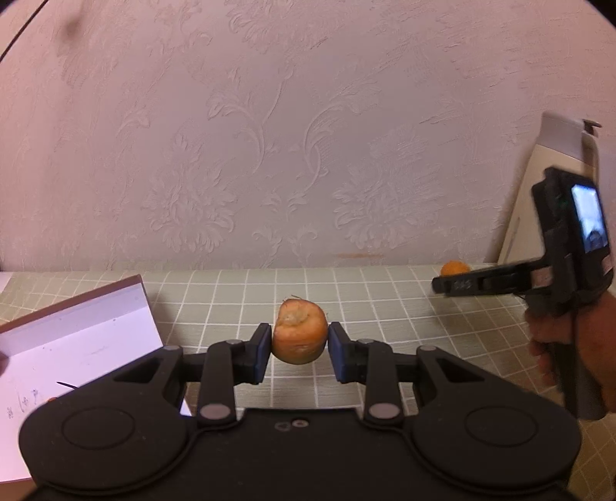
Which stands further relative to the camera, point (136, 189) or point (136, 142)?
point (136, 189)

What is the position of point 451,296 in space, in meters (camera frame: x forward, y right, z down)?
(0.217, 0.125, 0.029)

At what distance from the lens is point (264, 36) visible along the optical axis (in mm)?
256

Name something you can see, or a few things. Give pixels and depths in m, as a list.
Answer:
- open box (77, 328): 0.256 m
- paler orange fruit (299, 332): 0.136 m

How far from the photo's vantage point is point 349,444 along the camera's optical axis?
5.1cm

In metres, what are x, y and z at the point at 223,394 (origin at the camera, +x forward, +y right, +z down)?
(0.068, -0.021, 0.035)

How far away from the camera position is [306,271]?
1.241 ft

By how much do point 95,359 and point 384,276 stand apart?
364mm

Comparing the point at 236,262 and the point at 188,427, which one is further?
the point at 236,262

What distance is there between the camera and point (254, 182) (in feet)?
1.144

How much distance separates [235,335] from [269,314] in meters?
0.046

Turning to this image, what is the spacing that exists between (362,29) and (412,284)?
1.084ft

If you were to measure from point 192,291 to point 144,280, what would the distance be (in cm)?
8.6

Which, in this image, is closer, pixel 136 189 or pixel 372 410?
pixel 372 410

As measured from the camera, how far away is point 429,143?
330 mm

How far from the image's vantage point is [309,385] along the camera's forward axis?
0.230 metres

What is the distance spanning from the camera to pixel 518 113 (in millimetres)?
300

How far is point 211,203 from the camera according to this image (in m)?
0.358
